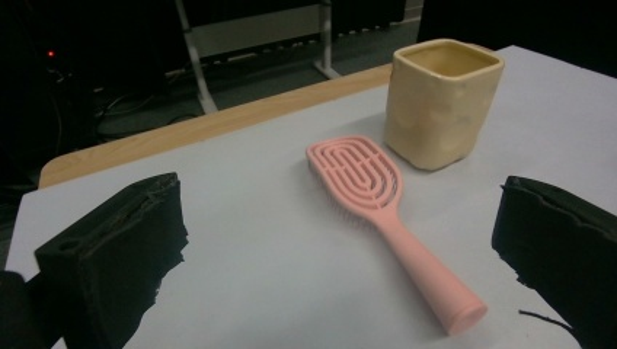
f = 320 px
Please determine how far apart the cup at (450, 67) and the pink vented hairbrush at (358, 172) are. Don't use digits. sixteen centimetres
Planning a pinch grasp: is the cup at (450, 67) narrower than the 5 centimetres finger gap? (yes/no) no
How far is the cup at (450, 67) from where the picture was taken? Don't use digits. thirty-five centimetres
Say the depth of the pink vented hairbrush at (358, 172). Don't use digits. thirty centimetres
